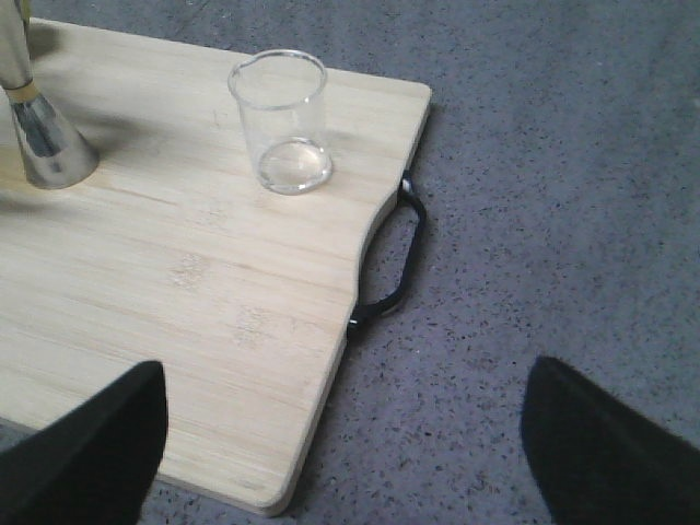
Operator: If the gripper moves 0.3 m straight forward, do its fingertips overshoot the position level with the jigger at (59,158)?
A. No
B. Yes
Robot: B
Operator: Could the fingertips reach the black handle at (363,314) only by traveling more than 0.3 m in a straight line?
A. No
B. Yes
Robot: A
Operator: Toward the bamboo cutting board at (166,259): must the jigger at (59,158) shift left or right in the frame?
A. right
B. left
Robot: A
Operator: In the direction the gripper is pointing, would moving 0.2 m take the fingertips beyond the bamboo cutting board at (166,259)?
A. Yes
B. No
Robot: A
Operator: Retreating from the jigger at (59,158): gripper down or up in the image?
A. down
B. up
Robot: A
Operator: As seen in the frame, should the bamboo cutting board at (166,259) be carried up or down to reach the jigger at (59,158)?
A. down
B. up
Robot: B
